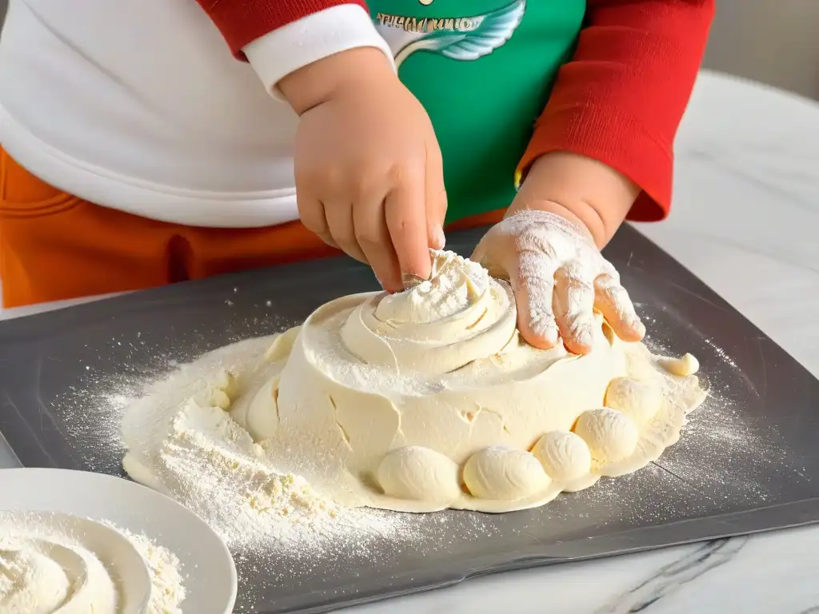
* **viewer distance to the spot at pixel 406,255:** 74 centimetres
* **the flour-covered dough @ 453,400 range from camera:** 72 centimetres
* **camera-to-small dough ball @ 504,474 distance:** 71 centimetres
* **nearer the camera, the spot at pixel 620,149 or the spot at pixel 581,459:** The spot at pixel 581,459
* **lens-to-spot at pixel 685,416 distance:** 78 centimetres
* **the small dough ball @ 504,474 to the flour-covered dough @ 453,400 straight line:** 4 centimetres
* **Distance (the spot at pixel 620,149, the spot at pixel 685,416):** 18 centimetres
